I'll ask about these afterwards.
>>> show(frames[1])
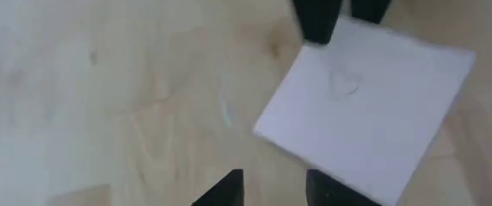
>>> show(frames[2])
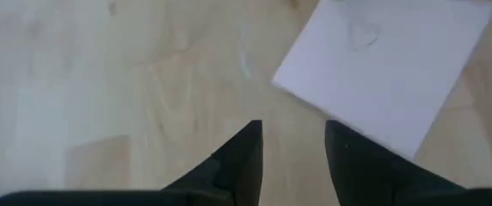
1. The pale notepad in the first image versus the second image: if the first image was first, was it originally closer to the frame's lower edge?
yes
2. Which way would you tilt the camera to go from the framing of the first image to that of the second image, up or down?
down
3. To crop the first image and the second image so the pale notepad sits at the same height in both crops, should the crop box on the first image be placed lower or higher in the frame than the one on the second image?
lower
